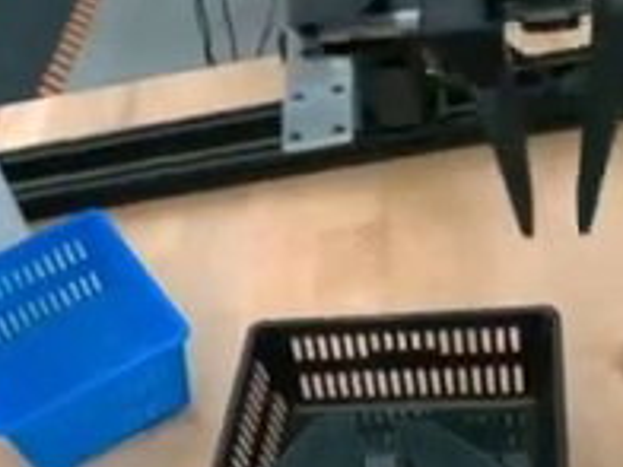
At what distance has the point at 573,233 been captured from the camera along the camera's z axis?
61.3cm

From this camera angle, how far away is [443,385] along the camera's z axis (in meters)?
0.521

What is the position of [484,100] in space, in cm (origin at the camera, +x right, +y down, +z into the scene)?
(6.1, -4.7, 36.9)

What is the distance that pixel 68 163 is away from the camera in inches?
30.48

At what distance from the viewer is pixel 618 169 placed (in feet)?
2.145

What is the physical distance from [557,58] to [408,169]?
0.459ft

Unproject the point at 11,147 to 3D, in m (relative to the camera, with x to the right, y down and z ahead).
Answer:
(-0.245, -0.069, 0.837)

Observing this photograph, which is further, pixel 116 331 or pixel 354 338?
pixel 116 331

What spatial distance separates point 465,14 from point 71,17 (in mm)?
3008

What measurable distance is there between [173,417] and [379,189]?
219 mm

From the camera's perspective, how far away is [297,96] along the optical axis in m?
0.760

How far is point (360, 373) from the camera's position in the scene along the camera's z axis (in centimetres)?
52.5

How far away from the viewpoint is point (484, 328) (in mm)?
503

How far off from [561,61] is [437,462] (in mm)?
675

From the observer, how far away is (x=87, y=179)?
744 millimetres

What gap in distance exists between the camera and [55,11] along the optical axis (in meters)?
3.269

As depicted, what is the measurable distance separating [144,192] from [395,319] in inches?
11.20

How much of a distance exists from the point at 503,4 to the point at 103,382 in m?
0.274

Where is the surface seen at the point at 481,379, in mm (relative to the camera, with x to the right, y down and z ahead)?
(85, 74, 515)
